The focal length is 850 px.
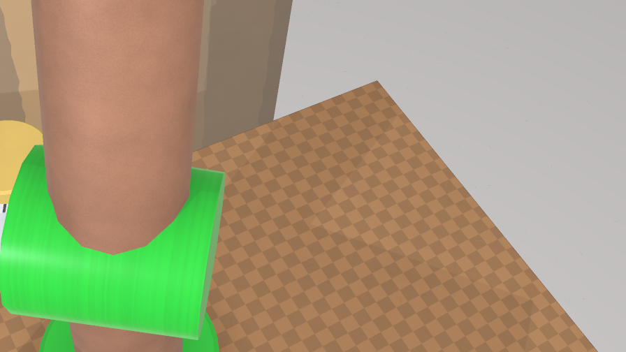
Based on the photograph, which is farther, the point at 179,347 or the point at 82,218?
the point at 179,347

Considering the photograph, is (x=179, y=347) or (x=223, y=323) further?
(x=223, y=323)

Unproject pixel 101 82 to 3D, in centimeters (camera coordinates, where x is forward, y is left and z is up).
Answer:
(37.9, 9.5, 4.2)

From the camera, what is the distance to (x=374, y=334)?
714 mm

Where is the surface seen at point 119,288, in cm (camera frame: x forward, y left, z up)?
(46.4, 10.6, -6.2)

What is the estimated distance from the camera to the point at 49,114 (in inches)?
16.07

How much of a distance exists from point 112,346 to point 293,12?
149.6 centimetres

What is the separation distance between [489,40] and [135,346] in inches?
62.76

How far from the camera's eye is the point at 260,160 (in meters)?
0.803

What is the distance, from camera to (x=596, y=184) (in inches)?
69.97

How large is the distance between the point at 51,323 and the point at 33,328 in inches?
1.55

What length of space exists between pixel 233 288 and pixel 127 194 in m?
0.305

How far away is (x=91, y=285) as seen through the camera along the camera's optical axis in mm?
463

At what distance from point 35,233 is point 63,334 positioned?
0.678ft

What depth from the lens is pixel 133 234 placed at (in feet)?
1.480

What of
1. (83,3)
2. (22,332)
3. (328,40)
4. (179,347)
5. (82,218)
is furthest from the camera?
(328,40)

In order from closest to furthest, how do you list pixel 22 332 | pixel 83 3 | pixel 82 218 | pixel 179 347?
1. pixel 83 3
2. pixel 82 218
3. pixel 179 347
4. pixel 22 332

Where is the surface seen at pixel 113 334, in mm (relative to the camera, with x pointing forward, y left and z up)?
(524, 123, -98)

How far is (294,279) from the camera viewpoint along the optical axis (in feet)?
2.410

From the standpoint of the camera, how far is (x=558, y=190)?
5.751 ft

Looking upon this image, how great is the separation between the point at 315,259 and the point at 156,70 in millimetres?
393

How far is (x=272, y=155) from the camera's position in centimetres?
80.9

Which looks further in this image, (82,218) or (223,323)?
(223,323)
